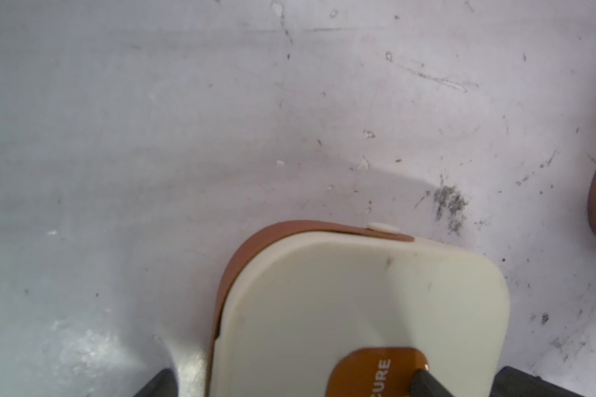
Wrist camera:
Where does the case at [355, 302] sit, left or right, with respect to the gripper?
right
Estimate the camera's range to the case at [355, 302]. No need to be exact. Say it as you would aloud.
eight centimetres
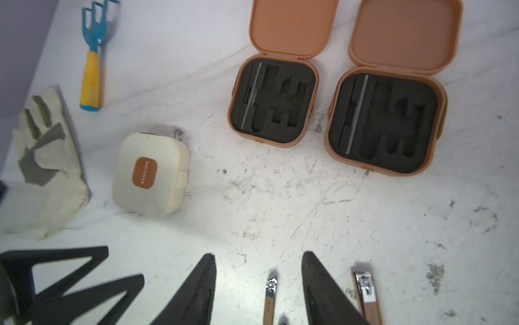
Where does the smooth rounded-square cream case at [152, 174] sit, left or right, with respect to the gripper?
left
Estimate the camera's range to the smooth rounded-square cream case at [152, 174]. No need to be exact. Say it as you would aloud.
twenty-six centimetres
